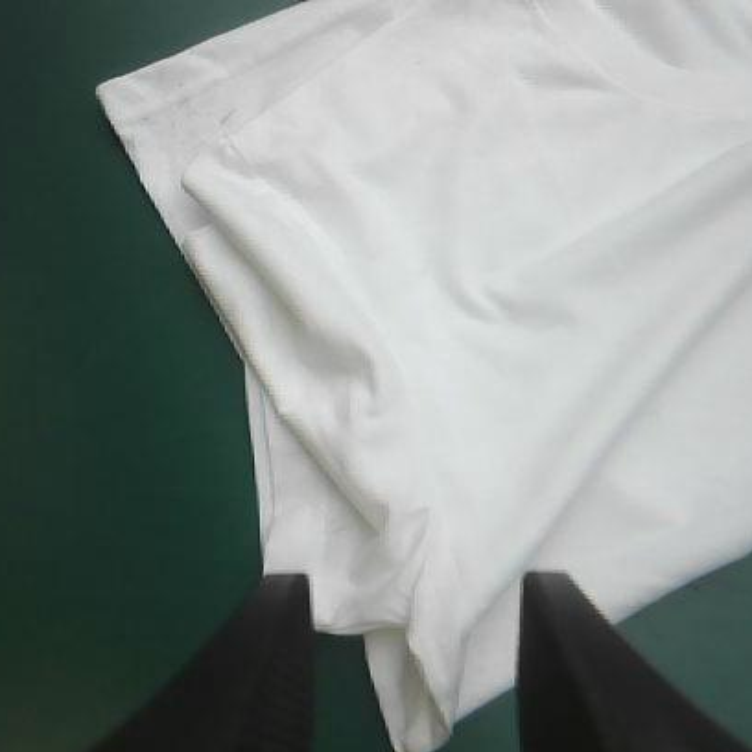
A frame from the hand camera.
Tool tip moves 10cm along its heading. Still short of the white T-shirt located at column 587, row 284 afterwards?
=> yes
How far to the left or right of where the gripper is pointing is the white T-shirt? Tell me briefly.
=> Roughly 7.6cm to the right.
